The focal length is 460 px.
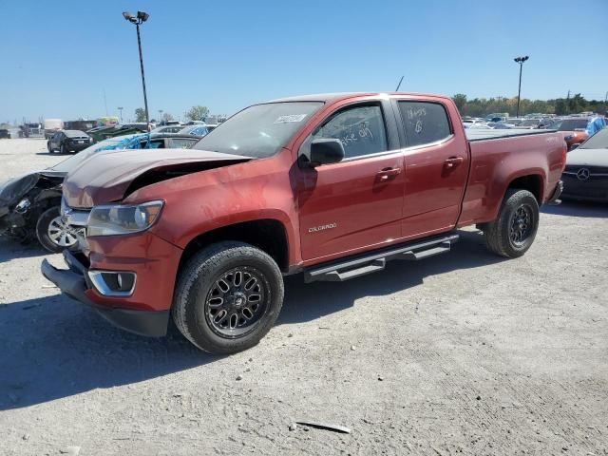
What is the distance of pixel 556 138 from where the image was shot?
574cm

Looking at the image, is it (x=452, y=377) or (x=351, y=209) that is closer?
(x=452, y=377)

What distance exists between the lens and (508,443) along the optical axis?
244cm

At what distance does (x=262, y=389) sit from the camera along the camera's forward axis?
118 inches

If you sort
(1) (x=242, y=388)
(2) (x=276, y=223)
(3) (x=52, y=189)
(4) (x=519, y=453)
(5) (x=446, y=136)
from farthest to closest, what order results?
(3) (x=52, y=189) → (5) (x=446, y=136) → (2) (x=276, y=223) → (1) (x=242, y=388) → (4) (x=519, y=453)

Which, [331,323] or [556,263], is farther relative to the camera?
[556,263]

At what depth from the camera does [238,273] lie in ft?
11.2

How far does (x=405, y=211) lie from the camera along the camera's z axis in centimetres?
432

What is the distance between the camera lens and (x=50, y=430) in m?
2.64

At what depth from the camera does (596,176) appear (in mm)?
8586

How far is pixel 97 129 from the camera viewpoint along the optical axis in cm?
3033

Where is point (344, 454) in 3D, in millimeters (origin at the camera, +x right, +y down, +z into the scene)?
(210, 1177, 2383)

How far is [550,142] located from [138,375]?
5.28 m

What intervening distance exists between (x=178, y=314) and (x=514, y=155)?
13.5 feet

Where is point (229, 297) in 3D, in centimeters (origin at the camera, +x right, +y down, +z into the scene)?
(-55, 52, 339)

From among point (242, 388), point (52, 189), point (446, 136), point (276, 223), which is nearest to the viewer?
point (242, 388)

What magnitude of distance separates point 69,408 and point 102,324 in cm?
120

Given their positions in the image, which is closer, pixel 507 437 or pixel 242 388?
pixel 507 437

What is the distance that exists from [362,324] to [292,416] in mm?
1367

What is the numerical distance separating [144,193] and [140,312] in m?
0.79

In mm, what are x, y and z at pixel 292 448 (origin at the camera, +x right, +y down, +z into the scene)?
(-63, 1174, 2439)

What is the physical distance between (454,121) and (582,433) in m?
3.27

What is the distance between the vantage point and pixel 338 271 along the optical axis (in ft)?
13.0
